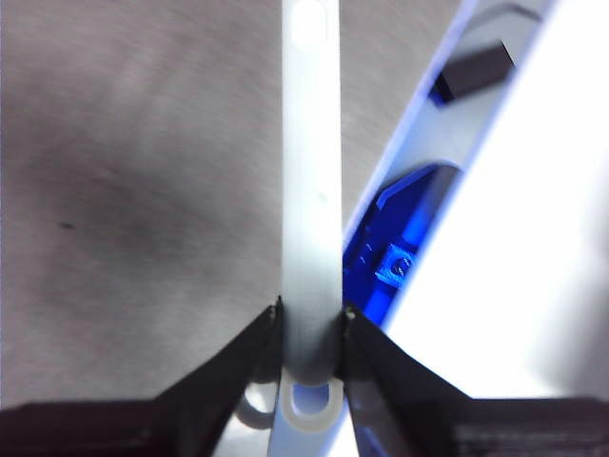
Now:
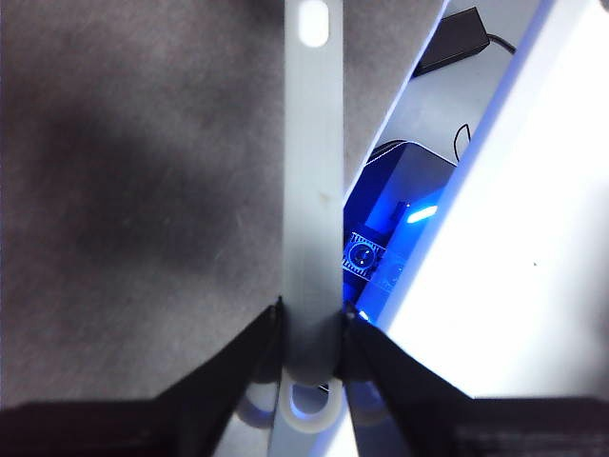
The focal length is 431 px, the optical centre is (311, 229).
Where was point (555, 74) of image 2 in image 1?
[558, 48]
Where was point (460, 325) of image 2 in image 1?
[490, 248]
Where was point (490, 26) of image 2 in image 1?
[515, 56]
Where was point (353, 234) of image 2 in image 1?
[390, 245]
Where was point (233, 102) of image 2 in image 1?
hidden
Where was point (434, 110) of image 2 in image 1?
[465, 135]
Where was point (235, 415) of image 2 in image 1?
on the gripper
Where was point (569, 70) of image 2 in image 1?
[570, 45]
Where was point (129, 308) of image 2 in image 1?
[224, 233]
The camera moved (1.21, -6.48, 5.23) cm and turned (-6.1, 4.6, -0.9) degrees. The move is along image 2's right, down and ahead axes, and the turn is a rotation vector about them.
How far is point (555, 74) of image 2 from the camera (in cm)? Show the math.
Match in image 1: (558, 48)
Lens distortion: small
Without the rotation = (558, 48) rotated by (6.1, -4.6, 0.9) degrees = (528, 4)
Parallax in y = 4 - 74 = -70 px
Pixels from centre = 4 - 229 = -225 px
Depth = (focal length × move down - pixels from centre × move ahead) / parallax = (431 × (-6.48) - (-225) × 5.23) / (-70) = (-2792.88 - (-1176.75)) / (-70) = -1616.13 / (-70) = 23.1 cm
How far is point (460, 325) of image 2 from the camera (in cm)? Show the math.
Match in image 1: (490, 248)
Lens distortion: small
Without the rotation = (490, 248) rotated by (6.1, -4.6, 0.9) degrees = (451, 205)
Parallax in y = 205 - 325 = -120 px
Pixels from centre = 205 - 229 = -24 px
Depth = (focal length × move down - pixels from centre × move ahead) / parallax = (431 × (-6.48) - (-24) × 5.23) / (-120) = (-2792.88 - (-125.52)) / (-120) = -2667.36 / (-120) = 22.2 cm
